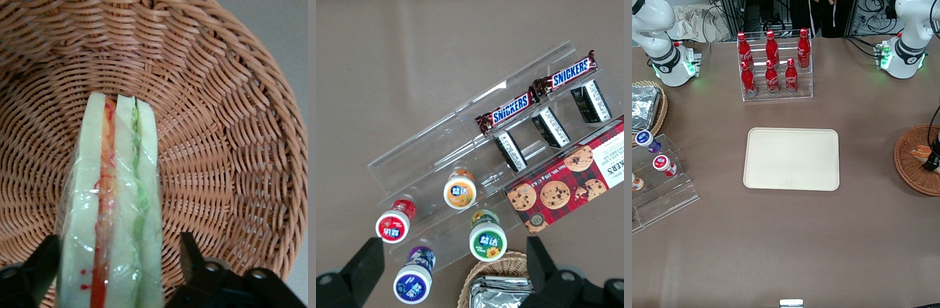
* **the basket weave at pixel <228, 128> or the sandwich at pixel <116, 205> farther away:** The basket weave
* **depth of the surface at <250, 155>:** 19 cm
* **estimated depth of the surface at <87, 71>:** 19 cm
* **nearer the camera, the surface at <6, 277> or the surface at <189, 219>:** The surface at <6, 277>
